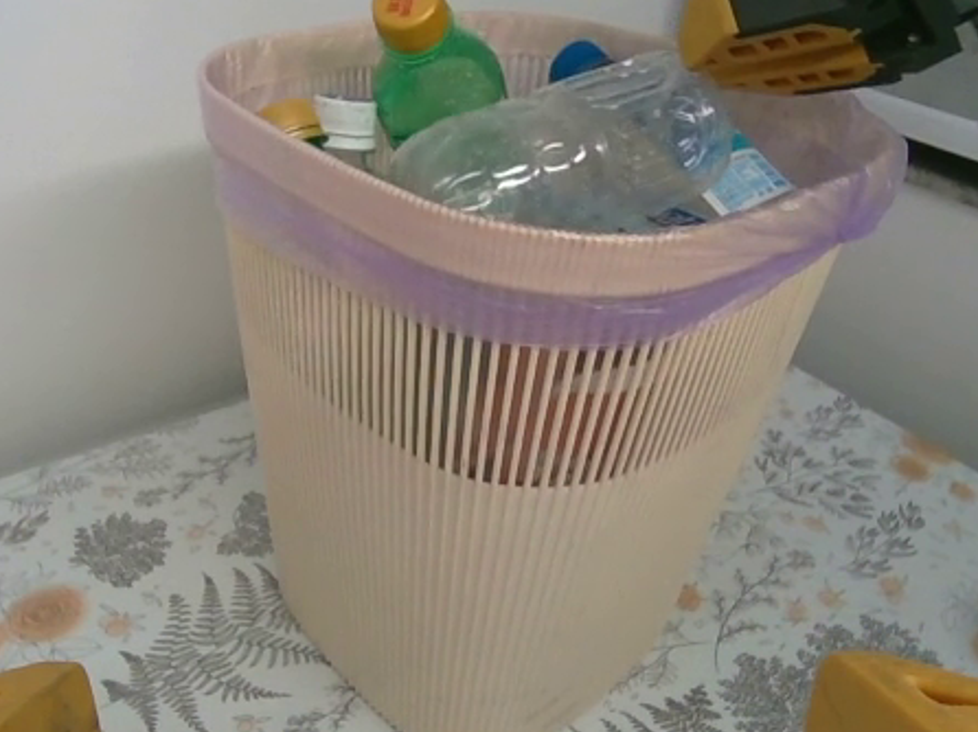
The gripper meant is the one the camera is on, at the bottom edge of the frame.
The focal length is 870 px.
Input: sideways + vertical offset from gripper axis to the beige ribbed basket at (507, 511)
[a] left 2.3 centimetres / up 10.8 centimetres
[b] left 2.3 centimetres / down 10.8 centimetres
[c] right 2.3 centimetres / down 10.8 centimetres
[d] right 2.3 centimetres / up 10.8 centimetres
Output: [c] right 2.3 centimetres / down 10.8 centimetres
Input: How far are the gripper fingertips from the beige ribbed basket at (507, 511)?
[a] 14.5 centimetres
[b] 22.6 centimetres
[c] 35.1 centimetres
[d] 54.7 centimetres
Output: [b] 22.6 centimetres
